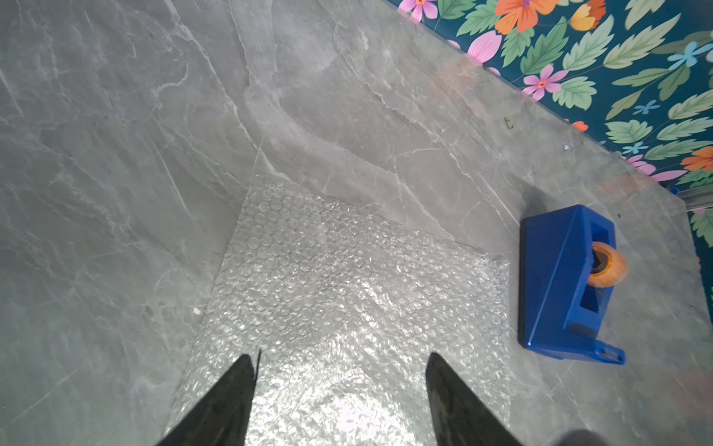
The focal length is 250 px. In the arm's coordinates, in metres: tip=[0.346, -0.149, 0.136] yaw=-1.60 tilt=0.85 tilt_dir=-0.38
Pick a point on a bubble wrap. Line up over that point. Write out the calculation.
Bubble wrap: at (340, 291)
Where the gripper would land: (295, 336)
Offset right in the picture ≈ 0.037 m
Offset up in the picture ≈ 0.033 m
Picture right, in the arm's axes = (cos(yaw), sin(yaw)) = (cos(-1.60), sin(-1.60)) = (-0.029, -1.000)
Picture up, in the arm's axes = (-sin(yaw), cos(yaw)) = (1.000, -0.029)
Move = offset right × picture right + offset up × picture up = 0.037 × (-0.029, -1.000) + 0.033 × (1.000, -0.029) = (0.032, -0.038) m
Target = tip + move = (0.346, -0.149) + (0.032, -0.038) = (0.378, -0.187) m
Distance to move = √(0.032² + (-0.038)²) = 0.050 m
Lined up to begin with (within 0.02 m)? 0.050 ≥ 0.02, so no
